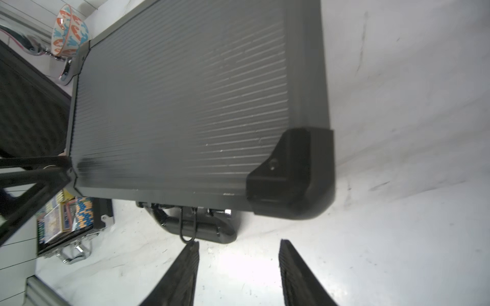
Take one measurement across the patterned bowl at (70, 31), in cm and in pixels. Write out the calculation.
Physical size ≈ 12.3 cm
Edges: (51, 50), (80, 17)
Apparent size = √((80 - 51)² + (50 - 17)²) = 44 px
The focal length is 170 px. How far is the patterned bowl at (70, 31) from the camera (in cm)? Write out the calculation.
Depth = focal length × physical size / apparent size = 170 × 12.3 / 44 = 47.5 cm
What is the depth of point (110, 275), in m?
0.321
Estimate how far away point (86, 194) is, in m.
0.209
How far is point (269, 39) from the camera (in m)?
0.116
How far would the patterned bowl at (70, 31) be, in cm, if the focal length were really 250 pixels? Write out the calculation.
Depth = focal length × physical size / apparent size = 250 × 12.3 / 44 = 69.9 cm
